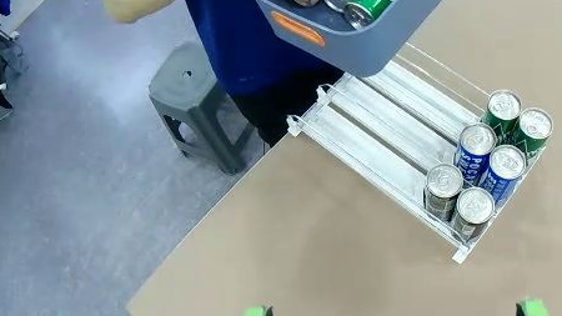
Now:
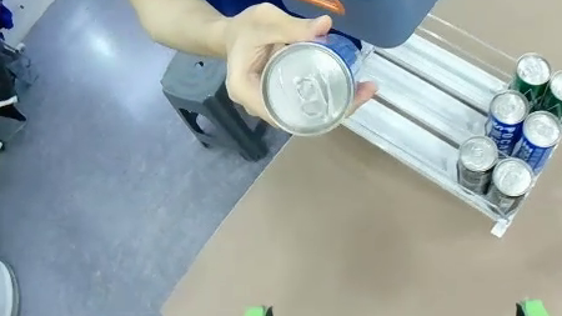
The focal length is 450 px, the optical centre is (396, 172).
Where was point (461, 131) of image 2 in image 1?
[431, 159]
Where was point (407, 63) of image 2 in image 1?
[387, 90]
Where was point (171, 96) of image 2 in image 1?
[157, 102]
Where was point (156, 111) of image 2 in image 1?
[141, 115]
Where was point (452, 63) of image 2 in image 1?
[429, 93]
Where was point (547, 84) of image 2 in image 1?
[516, 120]
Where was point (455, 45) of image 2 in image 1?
[433, 77]
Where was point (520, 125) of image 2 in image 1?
[486, 157]
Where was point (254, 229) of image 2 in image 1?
[225, 236]
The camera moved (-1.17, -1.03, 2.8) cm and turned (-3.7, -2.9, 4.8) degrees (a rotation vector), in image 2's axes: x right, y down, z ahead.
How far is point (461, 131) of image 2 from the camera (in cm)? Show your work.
Same point in image 1: (431, 159)
Lens distortion: small
Without the rotation = (431, 159) rotated by (3.7, 2.9, -4.8) degrees = (452, 126)
Parallax in x = 452 − 461 = -9 px, too small to triangulate
Depth ≈ 72.2 cm
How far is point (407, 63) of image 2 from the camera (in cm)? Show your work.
Same point in image 1: (387, 90)
Lens distortion: small
Without the rotation = (387, 90) rotated by (3.7, 2.9, -4.8) degrees = (402, 60)
Parallax in x = 402 − 407 = -5 px, too small to triangulate
Depth ≈ 77.4 cm
